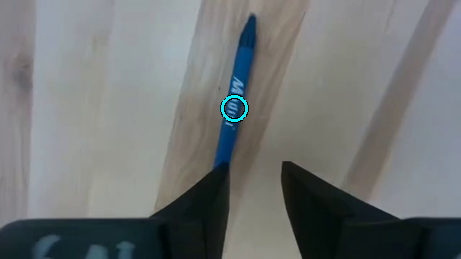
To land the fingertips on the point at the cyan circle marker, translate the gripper 0.9 cm to the left, 2.8 cm up and 1.1 cm forward.
